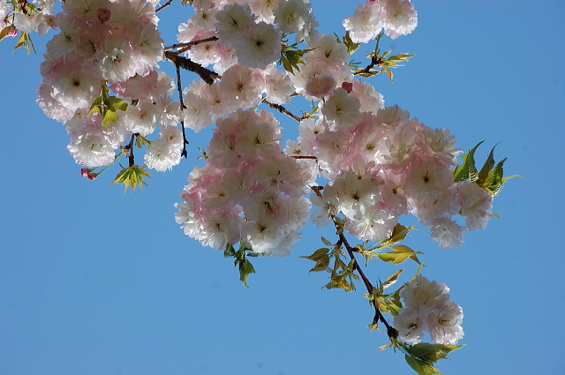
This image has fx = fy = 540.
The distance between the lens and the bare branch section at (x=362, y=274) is 58.4 cm.
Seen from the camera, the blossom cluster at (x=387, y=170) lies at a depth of 53.8 cm.
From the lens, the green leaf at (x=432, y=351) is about 53.2 cm away.
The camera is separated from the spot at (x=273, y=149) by 54.8 cm.
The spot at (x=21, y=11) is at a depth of 73.7 cm.
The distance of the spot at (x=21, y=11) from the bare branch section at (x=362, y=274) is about 57.4 cm.
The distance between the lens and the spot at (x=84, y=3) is 54.6 cm.
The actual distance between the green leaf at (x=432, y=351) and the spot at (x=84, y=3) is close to 49.1 cm.
